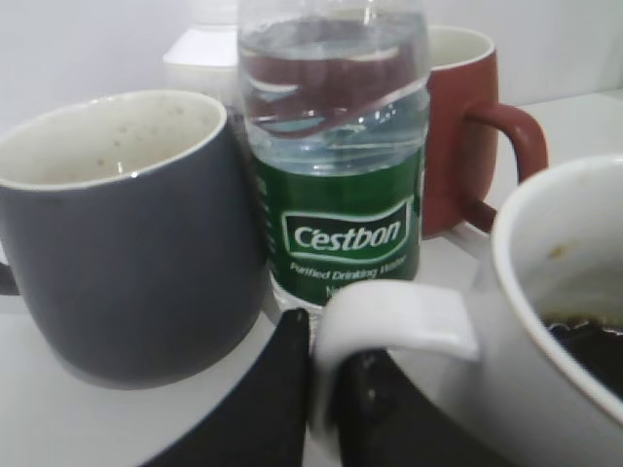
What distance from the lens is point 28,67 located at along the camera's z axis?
278 mm

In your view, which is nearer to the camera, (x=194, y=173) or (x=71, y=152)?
(x=194, y=173)

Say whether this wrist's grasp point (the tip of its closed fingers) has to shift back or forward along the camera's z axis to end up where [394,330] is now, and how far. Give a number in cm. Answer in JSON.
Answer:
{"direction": "back", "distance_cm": 3.2}

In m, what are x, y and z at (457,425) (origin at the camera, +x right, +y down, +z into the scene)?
(0.022, 0.031, 0.072)

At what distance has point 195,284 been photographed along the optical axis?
157 mm

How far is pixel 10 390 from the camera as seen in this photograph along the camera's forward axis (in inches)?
7.00

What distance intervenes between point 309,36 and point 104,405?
0.463ft

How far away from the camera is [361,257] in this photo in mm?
153

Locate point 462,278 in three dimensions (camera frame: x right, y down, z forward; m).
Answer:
(0.066, 0.027, 0.209)

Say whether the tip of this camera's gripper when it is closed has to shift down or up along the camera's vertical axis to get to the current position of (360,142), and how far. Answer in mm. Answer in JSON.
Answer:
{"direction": "up", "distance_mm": 53}

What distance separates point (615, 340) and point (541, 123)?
9.45 inches

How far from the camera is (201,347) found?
17.0cm

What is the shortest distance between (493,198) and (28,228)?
216 millimetres

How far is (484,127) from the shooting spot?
0.204 m

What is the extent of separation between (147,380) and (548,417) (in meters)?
0.138

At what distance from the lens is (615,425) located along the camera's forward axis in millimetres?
63

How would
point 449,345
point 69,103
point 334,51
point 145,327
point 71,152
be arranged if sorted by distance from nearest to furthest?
point 449,345
point 334,51
point 145,327
point 71,152
point 69,103

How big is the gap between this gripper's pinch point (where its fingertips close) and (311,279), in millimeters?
43

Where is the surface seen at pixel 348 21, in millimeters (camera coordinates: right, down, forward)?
(10, -52, 129)

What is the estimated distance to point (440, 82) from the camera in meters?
0.191

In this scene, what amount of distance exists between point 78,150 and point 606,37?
0.362 m

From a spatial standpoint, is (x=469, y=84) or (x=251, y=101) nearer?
(x=251, y=101)

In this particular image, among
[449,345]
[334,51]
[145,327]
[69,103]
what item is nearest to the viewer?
[449,345]

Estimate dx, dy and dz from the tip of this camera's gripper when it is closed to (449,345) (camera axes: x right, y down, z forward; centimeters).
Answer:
(2.3, -0.8, -3.4)

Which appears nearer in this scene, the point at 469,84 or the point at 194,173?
the point at 194,173

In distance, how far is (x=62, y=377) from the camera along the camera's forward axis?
18.1cm

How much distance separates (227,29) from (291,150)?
0.264 feet
